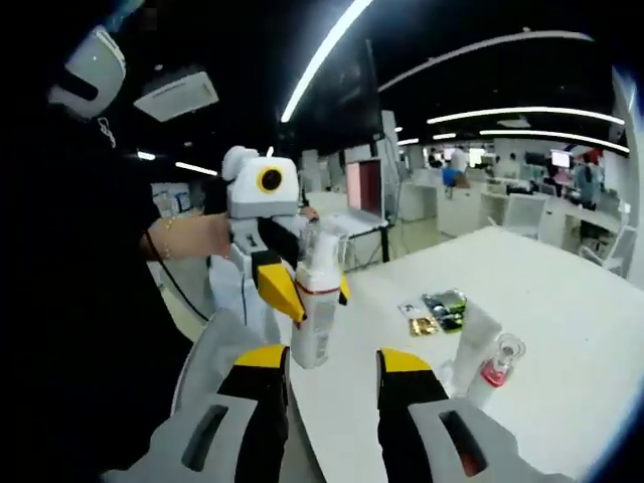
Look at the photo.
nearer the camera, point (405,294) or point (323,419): Point (323,419)
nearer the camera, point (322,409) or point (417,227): Point (322,409)
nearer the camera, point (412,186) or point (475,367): Point (475,367)
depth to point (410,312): 49.5 centimetres
